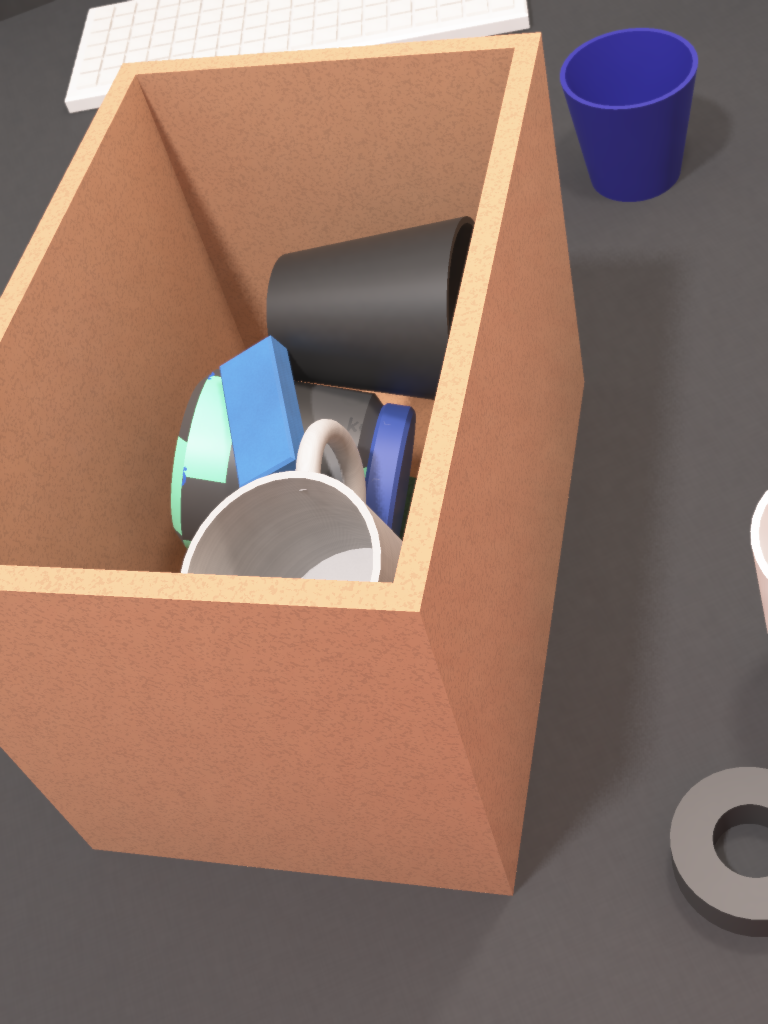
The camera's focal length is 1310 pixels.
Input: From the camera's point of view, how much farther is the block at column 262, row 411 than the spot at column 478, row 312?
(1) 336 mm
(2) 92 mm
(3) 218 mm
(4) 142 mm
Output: 2
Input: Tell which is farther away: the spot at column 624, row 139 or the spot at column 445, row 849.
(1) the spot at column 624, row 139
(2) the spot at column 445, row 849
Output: 1
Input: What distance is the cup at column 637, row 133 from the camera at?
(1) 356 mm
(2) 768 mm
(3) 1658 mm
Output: 2
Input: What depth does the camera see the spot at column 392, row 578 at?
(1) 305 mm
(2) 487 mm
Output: 2
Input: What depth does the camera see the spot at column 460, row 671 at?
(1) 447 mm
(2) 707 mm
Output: 1
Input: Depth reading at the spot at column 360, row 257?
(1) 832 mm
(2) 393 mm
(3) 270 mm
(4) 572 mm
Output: 4
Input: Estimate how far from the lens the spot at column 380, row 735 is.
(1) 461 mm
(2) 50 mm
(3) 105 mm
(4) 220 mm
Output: 1
